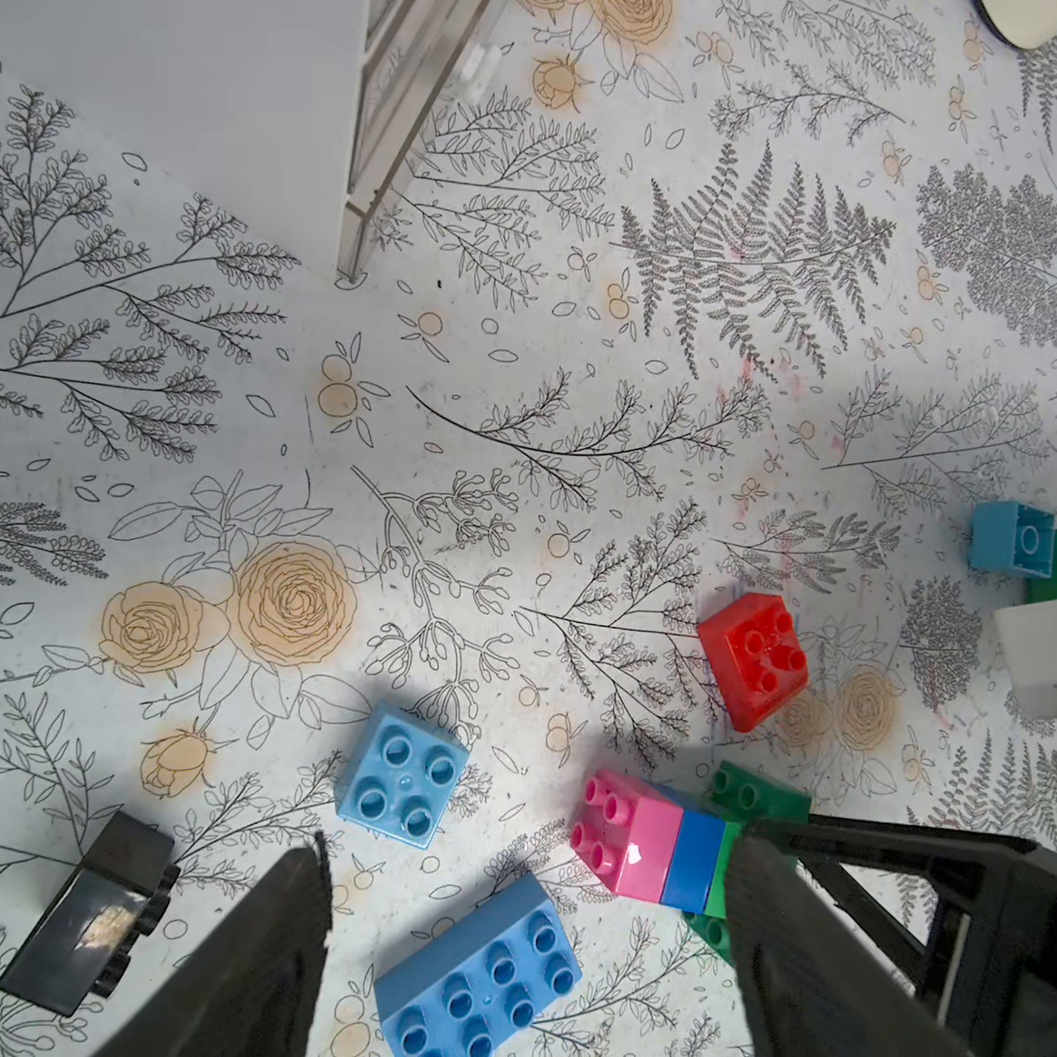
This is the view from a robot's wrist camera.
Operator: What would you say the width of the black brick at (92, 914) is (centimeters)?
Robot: 2.2
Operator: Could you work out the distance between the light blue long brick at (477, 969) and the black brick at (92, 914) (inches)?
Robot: 4.5
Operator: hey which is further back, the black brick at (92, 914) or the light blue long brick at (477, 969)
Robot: light blue long brick
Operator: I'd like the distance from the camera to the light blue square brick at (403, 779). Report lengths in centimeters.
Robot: 18.9
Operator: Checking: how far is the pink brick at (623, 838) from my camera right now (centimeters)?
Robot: 20.5
